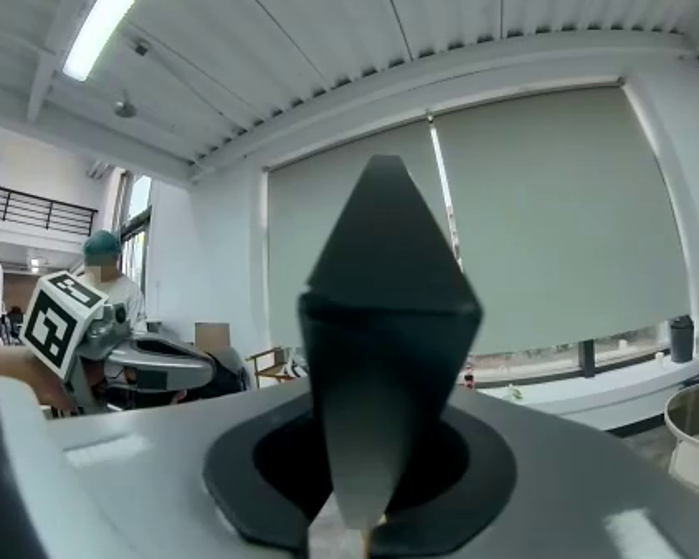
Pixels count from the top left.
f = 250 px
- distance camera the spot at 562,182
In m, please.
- 1.298 m.
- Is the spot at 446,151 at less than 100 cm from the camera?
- No.
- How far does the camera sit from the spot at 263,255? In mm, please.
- 2418 mm.
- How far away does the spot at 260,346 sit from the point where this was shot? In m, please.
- 2.273 m.
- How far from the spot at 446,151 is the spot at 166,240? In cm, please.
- 359.5 cm.
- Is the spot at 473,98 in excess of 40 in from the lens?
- Yes.
